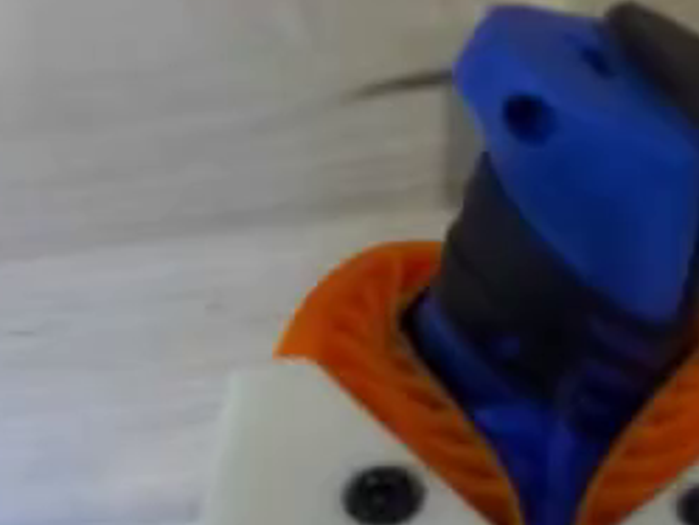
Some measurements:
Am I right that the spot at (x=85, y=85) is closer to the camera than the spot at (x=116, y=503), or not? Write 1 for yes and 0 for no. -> 1
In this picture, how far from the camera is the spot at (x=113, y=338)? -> 301 millimetres from the camera.
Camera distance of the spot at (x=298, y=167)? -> Roughly 278 millimetres.
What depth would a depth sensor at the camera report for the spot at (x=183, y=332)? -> The spot at (x=183, y=332) sits about 299 millimetres away.
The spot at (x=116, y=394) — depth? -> 307 millimetres from the camera.
